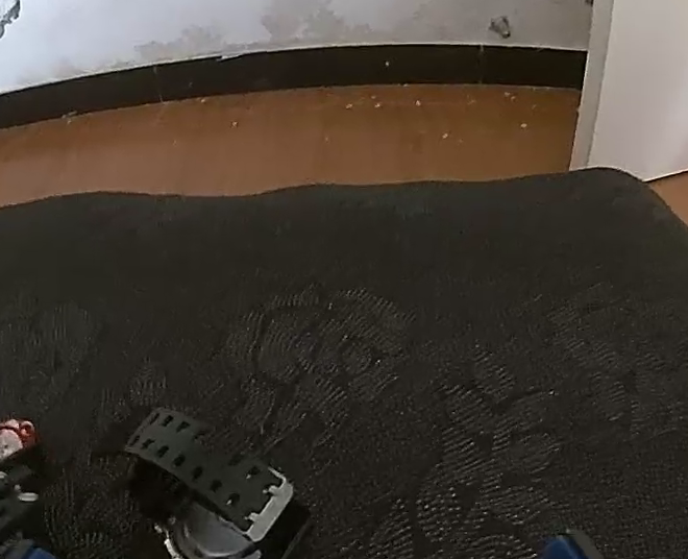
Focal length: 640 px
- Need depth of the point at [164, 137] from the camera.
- 1.421 metres
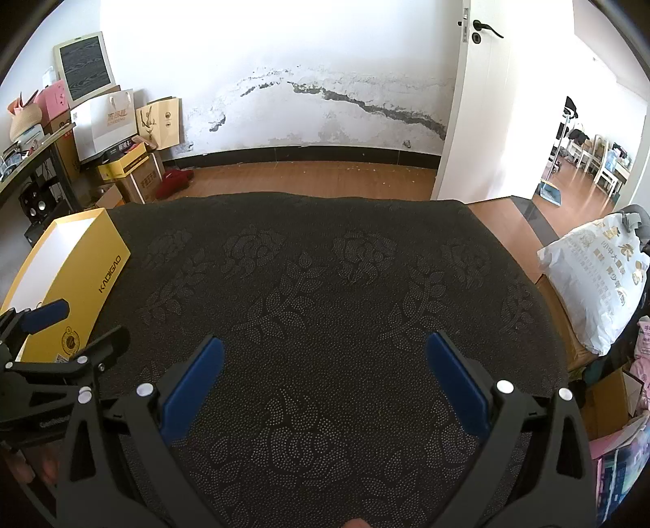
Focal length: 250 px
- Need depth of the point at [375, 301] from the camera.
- 0.296 metres
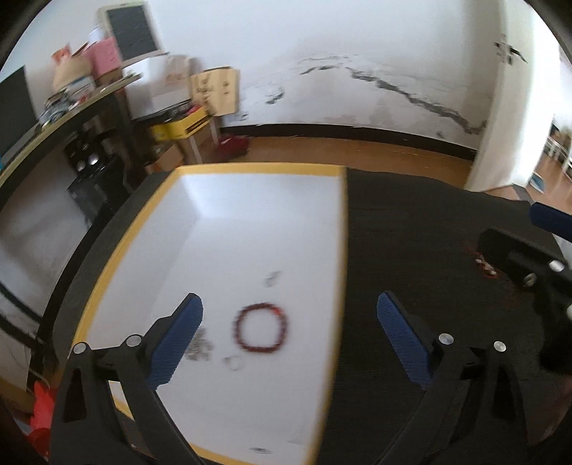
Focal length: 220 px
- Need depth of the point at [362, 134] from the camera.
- 1.403 metres
